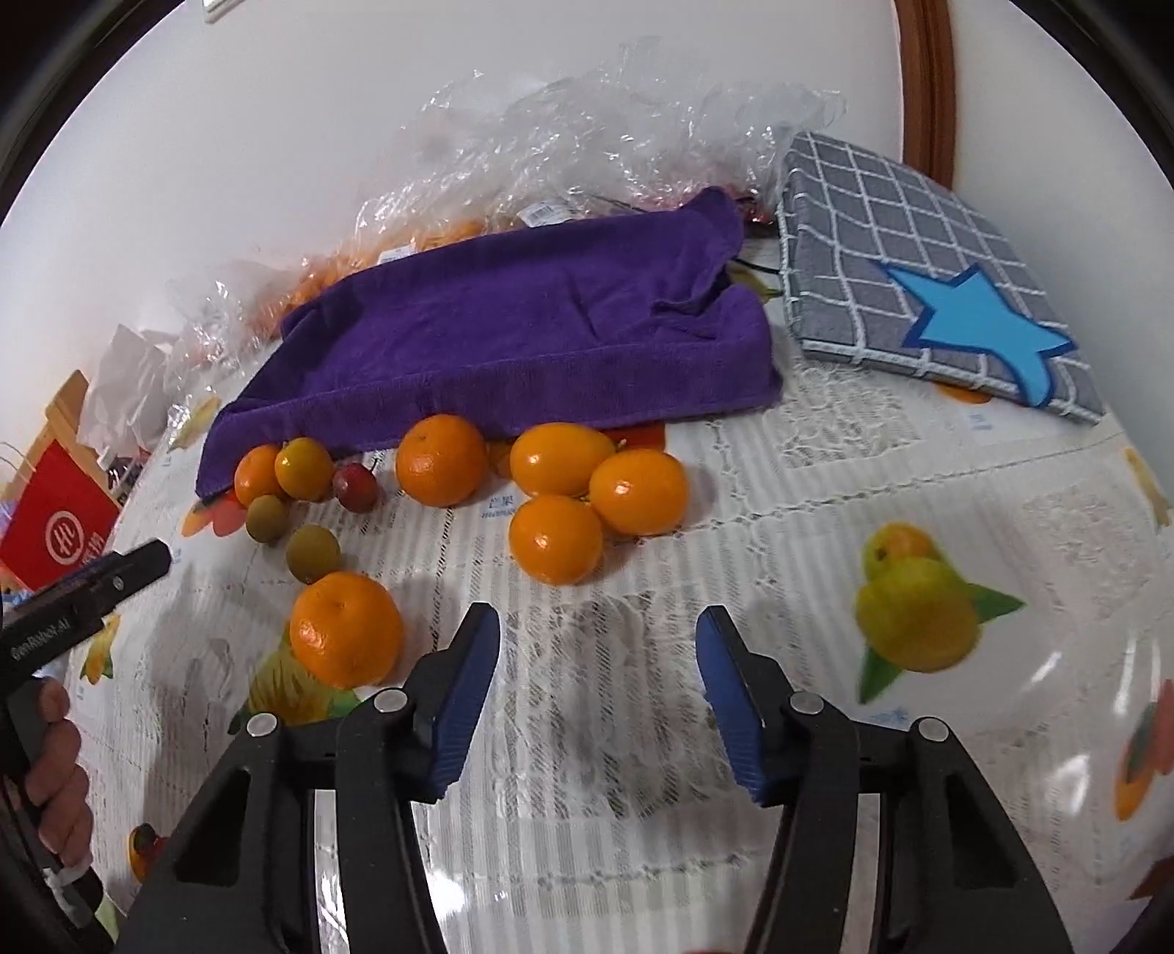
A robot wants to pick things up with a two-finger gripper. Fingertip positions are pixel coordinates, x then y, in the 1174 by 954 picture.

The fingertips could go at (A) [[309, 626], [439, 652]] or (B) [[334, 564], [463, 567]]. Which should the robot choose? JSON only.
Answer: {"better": "A", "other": "misses"}

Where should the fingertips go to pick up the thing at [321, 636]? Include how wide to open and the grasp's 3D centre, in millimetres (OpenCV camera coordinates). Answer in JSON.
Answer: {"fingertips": [[324, 715], [409, 576]], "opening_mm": 65, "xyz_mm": [-85, 55, 146]}

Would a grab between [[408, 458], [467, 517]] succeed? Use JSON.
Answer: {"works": true}

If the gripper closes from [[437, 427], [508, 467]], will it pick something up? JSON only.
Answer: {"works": false, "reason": "blocked"}

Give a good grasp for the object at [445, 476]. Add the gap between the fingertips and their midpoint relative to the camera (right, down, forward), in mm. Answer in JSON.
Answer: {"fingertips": [[396, 489], [506, 458]], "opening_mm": 55, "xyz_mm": [-66, -11, 196]}

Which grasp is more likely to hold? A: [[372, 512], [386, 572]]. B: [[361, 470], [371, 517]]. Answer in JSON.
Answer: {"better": "B", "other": "misses"}

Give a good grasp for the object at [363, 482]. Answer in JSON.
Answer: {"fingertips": [[329, 524], [394, 467]]}

